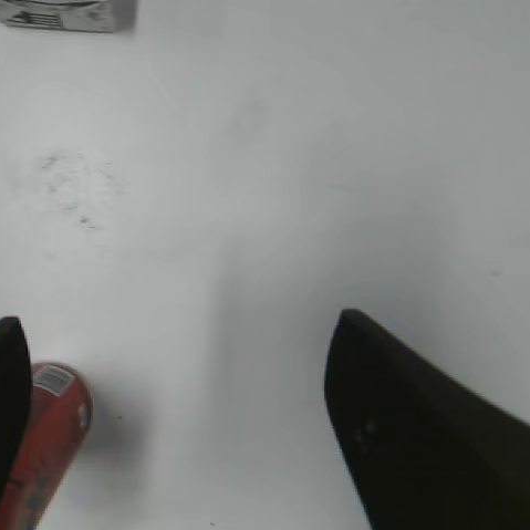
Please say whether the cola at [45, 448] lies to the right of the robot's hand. No
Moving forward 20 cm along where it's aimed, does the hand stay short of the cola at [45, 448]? No
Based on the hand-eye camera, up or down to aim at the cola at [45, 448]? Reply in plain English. Needs to go down.
